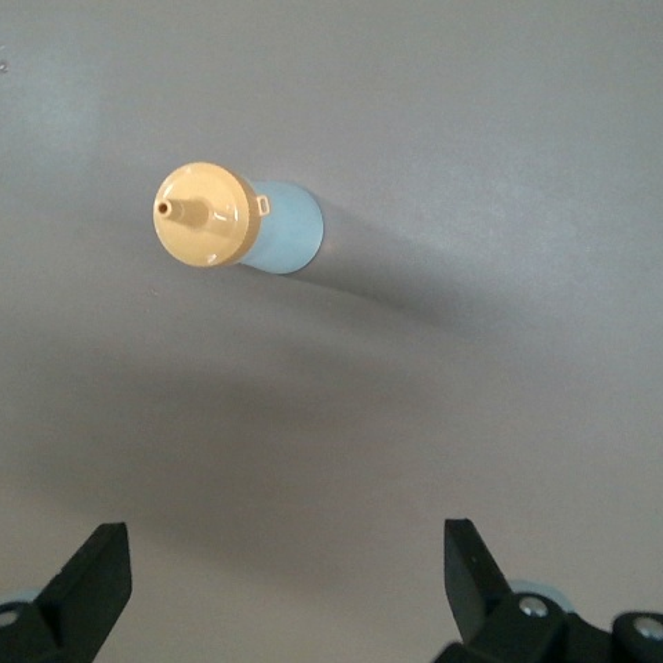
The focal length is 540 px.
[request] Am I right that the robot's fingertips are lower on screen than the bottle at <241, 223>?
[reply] yes
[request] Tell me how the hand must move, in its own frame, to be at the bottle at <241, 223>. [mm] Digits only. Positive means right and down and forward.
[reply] -30, -103, 120
